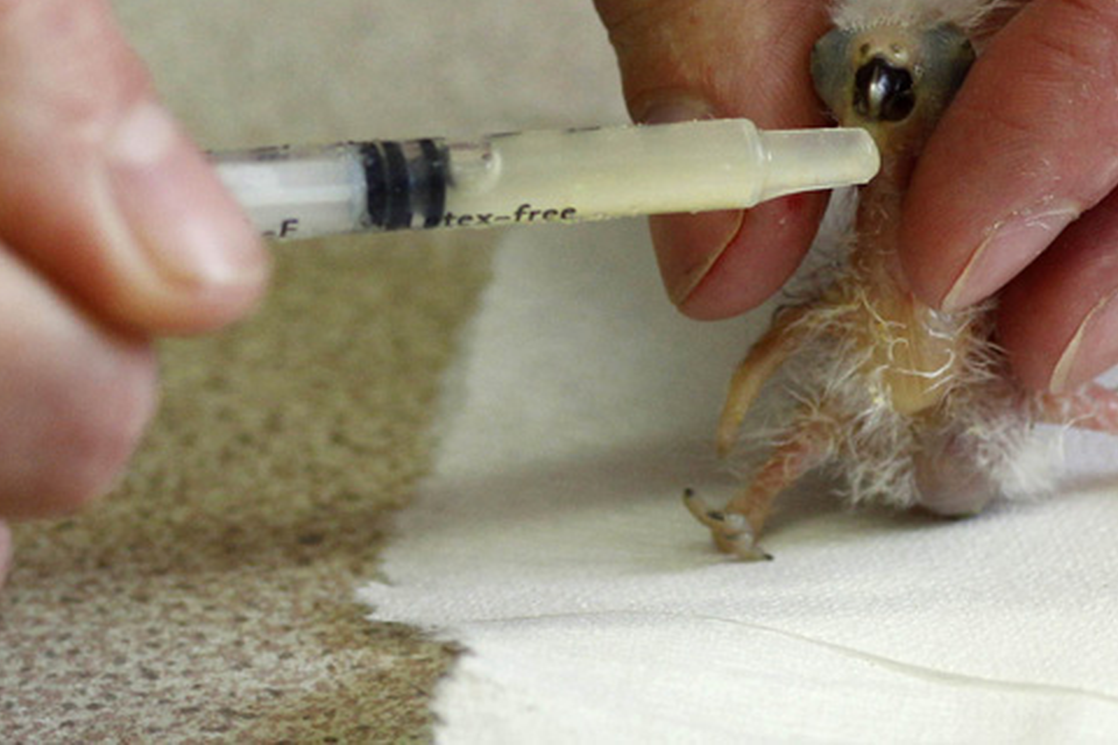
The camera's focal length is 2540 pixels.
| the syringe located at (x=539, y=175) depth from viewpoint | 20.3 centimeters |
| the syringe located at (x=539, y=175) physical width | 0.7 centimeters |
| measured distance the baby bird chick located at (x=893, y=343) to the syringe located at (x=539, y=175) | 5.7 centimeters |
